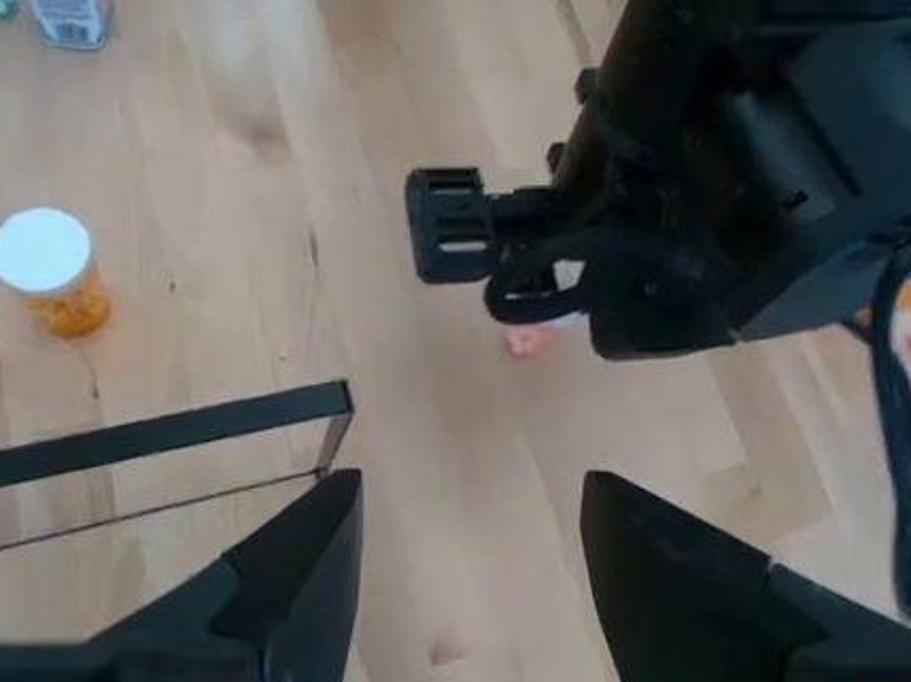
1. After a forward step of 100 mm, would the gripper's fingertips sit short of the white cap seen at (43, 243)?
yep
2. To back the gripper away from the white cap seen at (43, 243) along the image's horizontal axis, should it move left or right?
right
